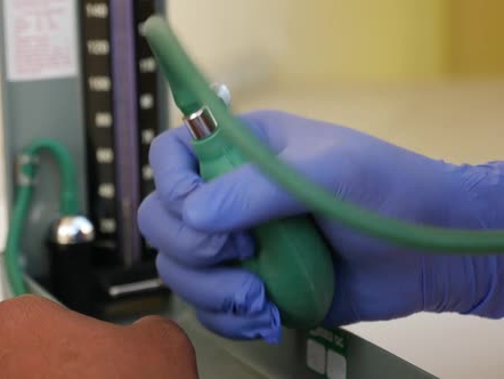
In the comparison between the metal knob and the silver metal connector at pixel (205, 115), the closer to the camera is the silver metal connector.
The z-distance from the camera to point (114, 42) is 811 mm.
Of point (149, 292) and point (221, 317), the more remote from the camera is point (149, 292).
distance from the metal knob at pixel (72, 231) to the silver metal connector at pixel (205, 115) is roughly 211 mm
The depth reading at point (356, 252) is 672 mm.
